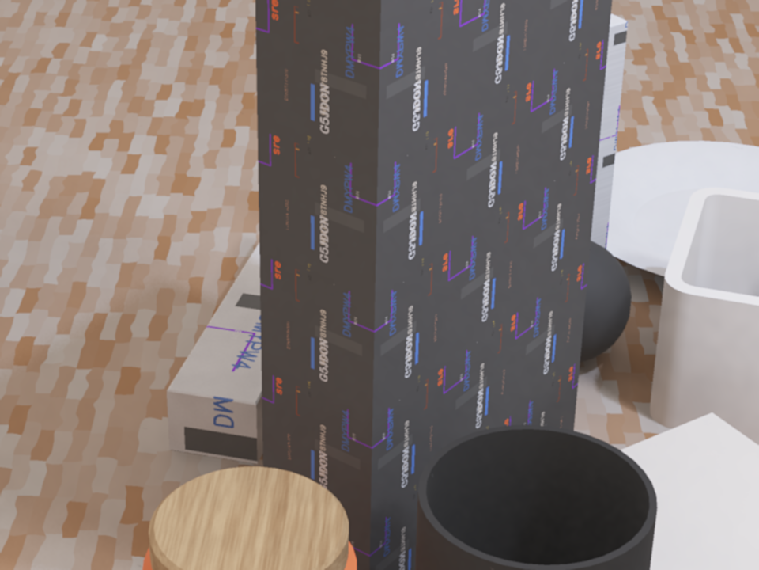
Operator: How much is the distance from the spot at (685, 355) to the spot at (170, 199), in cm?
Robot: 36.7 cm
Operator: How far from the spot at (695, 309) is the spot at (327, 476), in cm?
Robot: 22.1 cm
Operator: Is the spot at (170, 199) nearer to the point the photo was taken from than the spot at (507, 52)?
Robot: no
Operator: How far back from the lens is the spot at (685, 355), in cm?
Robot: 89.0 cm
